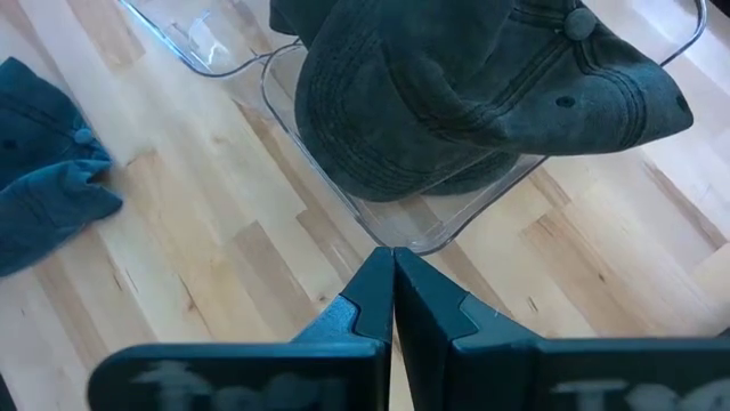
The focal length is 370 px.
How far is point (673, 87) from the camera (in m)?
0.204
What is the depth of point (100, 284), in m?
0.346
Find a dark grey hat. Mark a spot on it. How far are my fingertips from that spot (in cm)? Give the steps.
Where the fingertips would meet: at (400, 269), depth ≈ 10.9 cm
Dark grey hat: at (457, 93), depth ≈ 20.3 cm
Forward = object depth - fingertip depth = 20.3 - 10.9 = 9.4 cm
Right of the fingertips ≈ 4.1 cm
Down from the fingertips ≈ -8.0 cm
Distance = √(forward² + right² + down²) = √(9.4² + 4.1² + (-8.0)²) = 13.0 cm
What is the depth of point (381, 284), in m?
0.080
